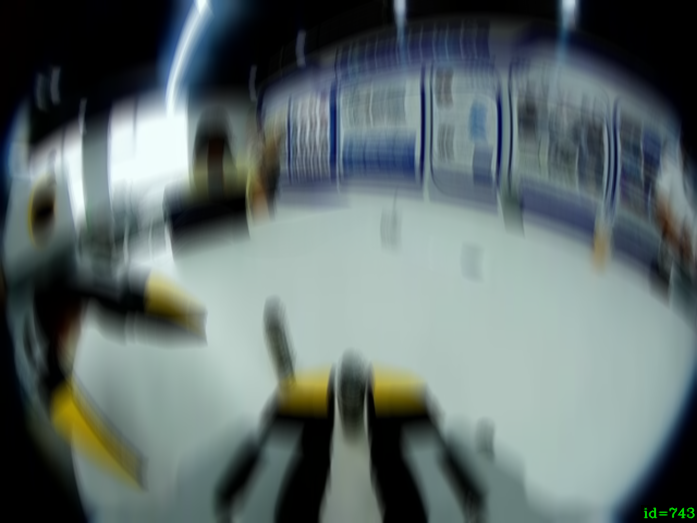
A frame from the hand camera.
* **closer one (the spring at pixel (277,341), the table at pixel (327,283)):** the spring
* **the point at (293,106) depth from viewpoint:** 2.9 m
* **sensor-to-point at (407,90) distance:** 1.8 m
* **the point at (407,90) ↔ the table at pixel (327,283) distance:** 2.4 m
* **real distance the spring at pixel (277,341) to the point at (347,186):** 2.9 m
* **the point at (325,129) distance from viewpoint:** 2.7 m
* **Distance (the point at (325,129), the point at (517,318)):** 3.2 m
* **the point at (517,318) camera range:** 0.2 m
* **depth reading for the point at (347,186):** 2.8 m
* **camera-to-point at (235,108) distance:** 3.4 m
